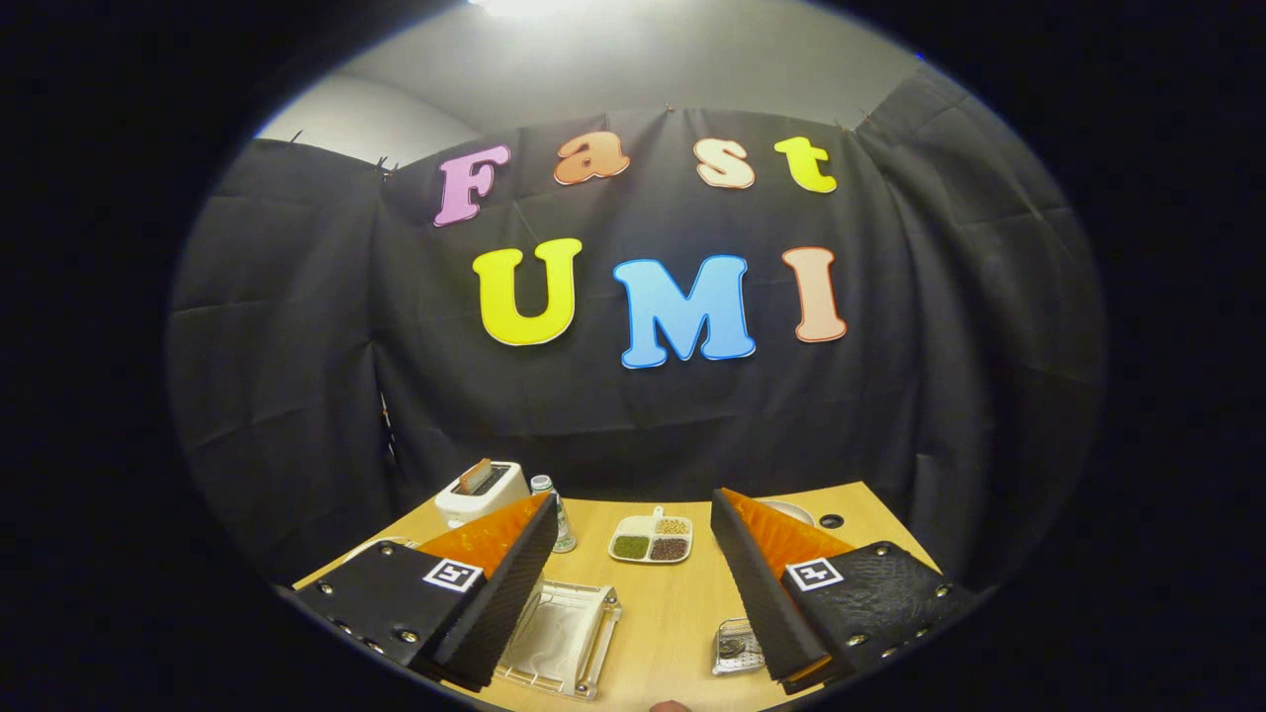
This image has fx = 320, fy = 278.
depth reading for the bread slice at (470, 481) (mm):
506
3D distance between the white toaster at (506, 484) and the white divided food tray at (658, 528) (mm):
318
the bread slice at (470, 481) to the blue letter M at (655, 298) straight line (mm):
625
